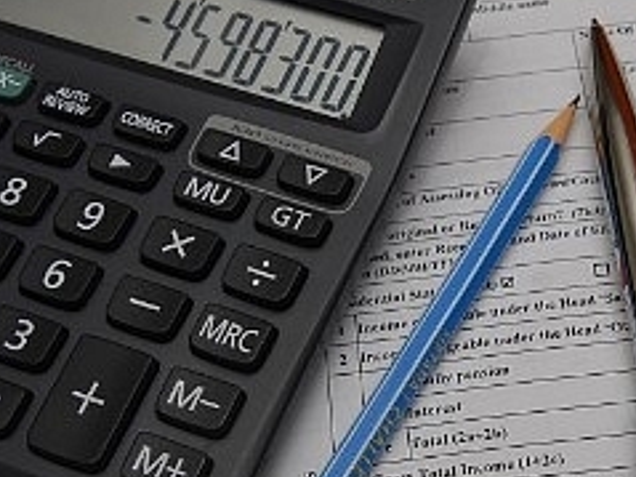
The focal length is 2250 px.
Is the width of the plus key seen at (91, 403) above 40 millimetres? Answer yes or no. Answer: no
